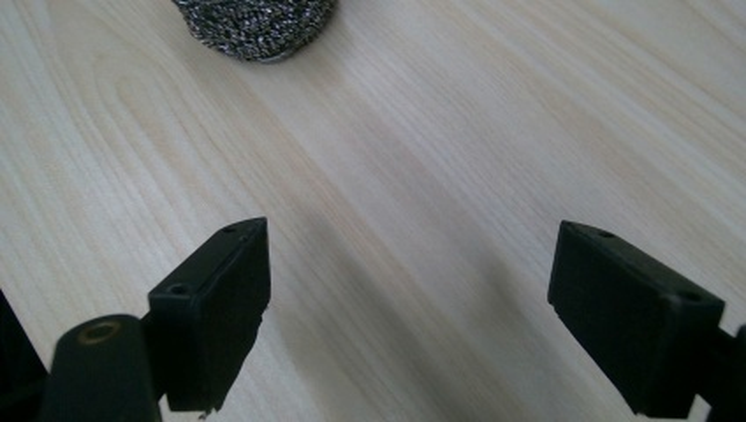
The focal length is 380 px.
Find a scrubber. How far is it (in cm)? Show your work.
Location: (255, 21)
Opposite edges: (190, 31), (321, 31)
Apparent size = 321 - 190 = 131 px
Actual size ~ 4.4 cm
Distance from the camera = focal length * actual size / apparent size = 380 * 4.4 / 131 = 12.8 cm
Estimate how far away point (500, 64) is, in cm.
13.9
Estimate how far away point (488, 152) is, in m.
0.13
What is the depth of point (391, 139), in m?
0.13
